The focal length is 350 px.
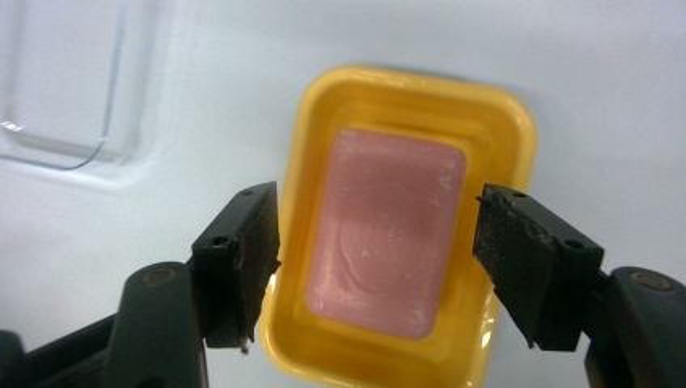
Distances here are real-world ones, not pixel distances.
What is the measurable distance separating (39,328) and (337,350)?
18.1cm

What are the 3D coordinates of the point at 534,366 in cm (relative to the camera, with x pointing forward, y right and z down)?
(16.8, 9.3, 8.3)

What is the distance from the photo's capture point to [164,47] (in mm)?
187

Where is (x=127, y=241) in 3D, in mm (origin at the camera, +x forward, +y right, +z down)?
(195, -120, 27)

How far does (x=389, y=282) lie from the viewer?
134 millimetres

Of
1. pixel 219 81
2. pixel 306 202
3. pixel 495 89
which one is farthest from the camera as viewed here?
pixel 219 81

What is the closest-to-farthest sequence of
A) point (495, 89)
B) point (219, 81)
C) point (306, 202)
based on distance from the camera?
1. point (495, 89)
2. point (306, 202)
3. point (219, 81)

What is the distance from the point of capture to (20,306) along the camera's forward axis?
0.205 m

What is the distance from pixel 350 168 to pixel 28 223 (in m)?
0.199

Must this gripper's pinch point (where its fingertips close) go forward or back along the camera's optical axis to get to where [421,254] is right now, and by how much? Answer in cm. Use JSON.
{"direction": "forward", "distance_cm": 2.0}

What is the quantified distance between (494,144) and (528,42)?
0.194 feet

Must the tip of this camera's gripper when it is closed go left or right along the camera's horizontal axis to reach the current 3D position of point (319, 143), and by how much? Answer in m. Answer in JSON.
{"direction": "left", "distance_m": 0.019}

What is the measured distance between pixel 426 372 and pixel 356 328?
3.4 centimetres

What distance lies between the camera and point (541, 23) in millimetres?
162

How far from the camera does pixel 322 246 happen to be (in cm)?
13.9

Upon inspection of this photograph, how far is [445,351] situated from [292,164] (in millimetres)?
102

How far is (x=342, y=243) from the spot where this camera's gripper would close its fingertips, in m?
0.029

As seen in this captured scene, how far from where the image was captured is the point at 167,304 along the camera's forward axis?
0.060 metres

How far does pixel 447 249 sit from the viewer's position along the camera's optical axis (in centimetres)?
13.4

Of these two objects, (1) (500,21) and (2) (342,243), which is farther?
(1) (500,21)

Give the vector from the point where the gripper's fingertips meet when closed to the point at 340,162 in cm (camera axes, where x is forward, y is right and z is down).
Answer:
(2.4, -1.0, -1.9)

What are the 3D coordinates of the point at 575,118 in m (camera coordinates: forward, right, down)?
(0.162, 0.108, -0.035)

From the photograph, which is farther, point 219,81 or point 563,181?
point 219,81

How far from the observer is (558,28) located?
161mm

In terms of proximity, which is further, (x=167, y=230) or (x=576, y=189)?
(x=167, y=230)

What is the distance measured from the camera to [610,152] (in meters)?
0.160

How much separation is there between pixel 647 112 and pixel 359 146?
13.5 cm
